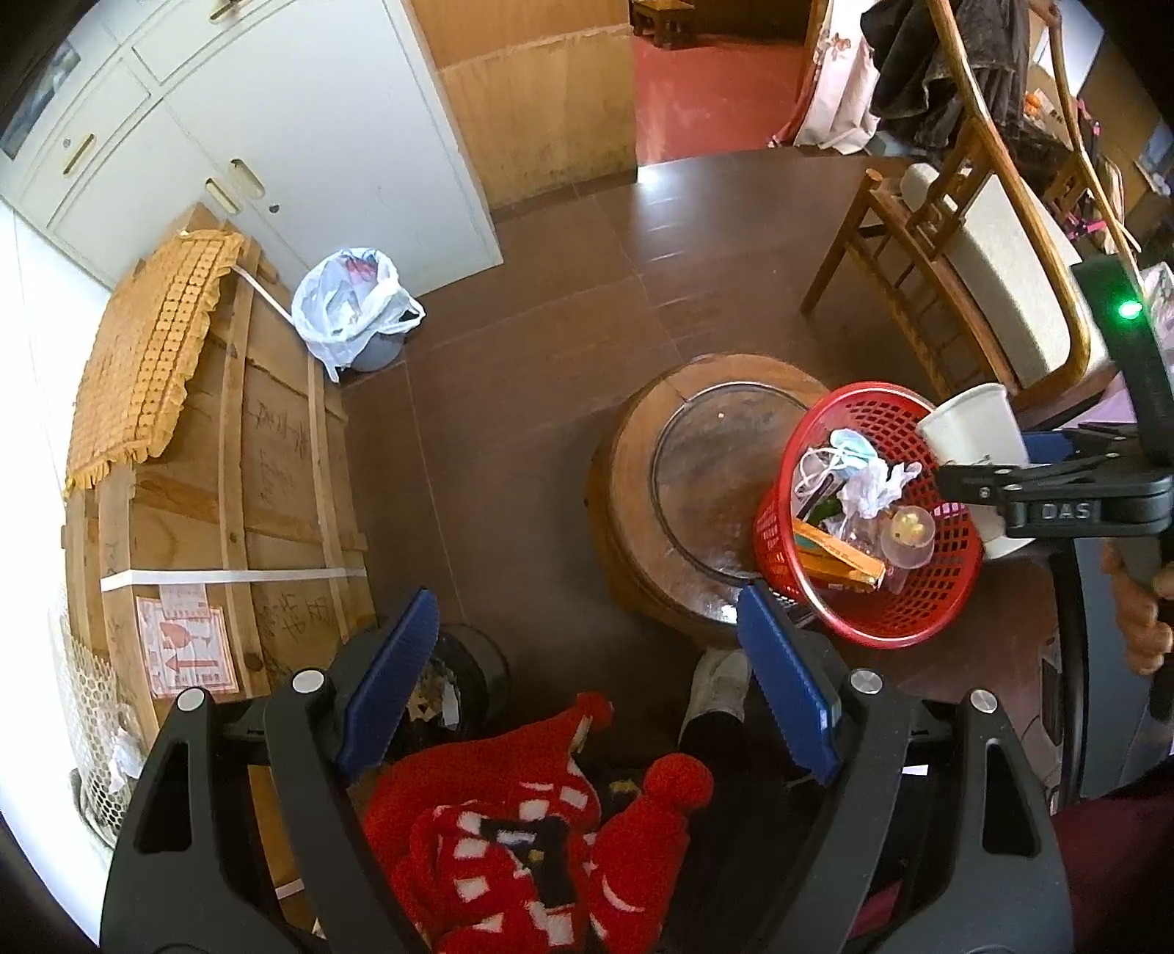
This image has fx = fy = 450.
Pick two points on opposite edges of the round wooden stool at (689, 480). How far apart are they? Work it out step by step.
Actual size: about 33.3 cm
Endpoints: (642, 613), (735, 354)
Apparent size = sqrt((735 - 642)^2 + (613 - 354)^2) = 275 px
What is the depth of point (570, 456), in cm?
92.5
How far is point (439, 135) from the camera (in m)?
0.655
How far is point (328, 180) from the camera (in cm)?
63.6
